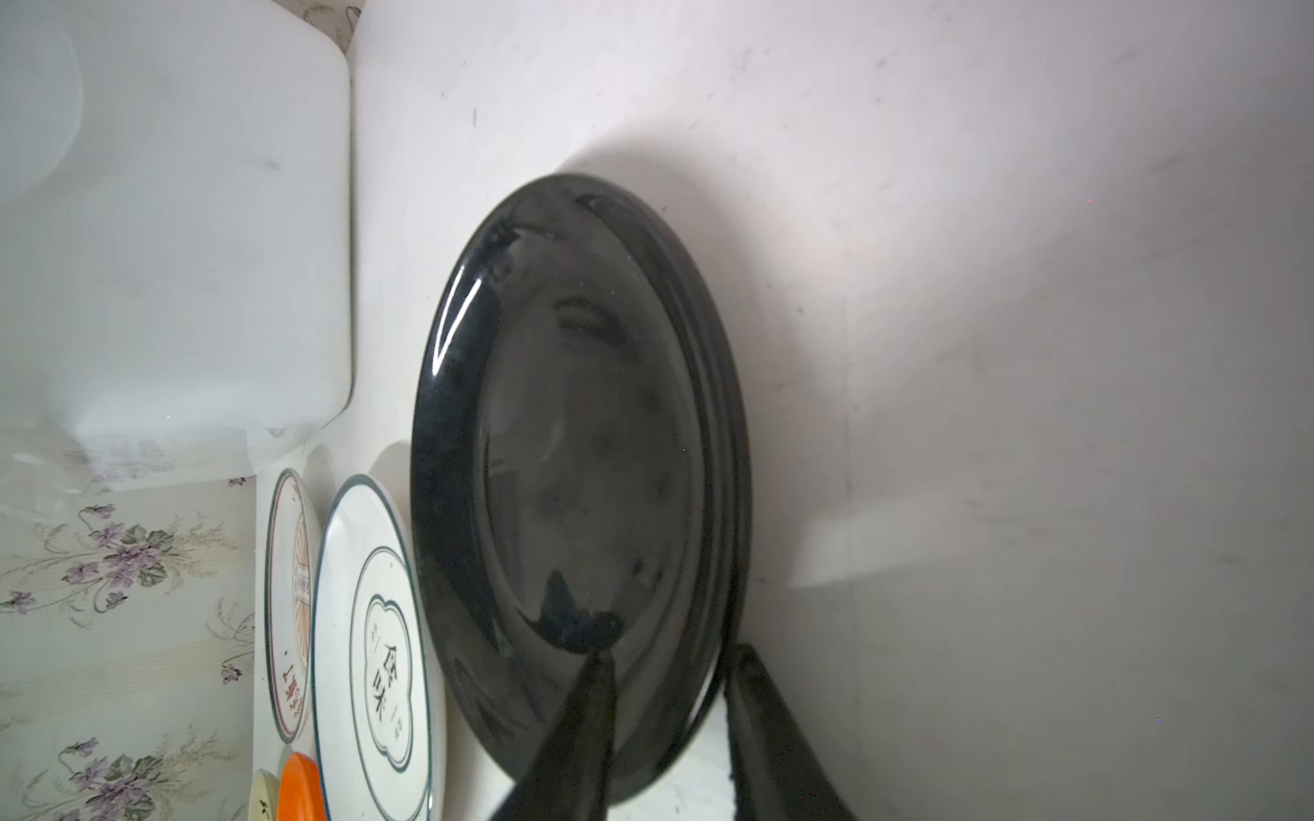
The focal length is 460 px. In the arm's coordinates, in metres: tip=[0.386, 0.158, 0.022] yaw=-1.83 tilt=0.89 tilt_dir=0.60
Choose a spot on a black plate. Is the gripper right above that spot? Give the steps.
Black plate: pixel (582, 437)
Going straight down, the gripper lands at: (660, 669)
Offset right in the image ≈ -0.028 m
Offset up in the image ≈ 0.044 m
Image right, in the arm's axes = (cos(yaw), sin(yaw)) = (cos(-1.83), sin(-1.83)) = (-0.256, -0.967)
Image up, in the arm's axes = (-sin(yaw), cos(yaw)) = (0.967, -0.256)
Move = offset right * image right + offset up * image up = -0.028 * (-0.256, -0.967) + 0.044 * (0.967, -0.256) = (0.050, 0.016) m
Target = tip + move = (0.386, 0.158) + (0.050, 0.016) = (0.436, 0.174) m
Length of the move = sqrt(0.050^2 + 0.016^2) = 0.052 m
Lined up (within 0.02 m)? 0.052 >= 0.02, so no
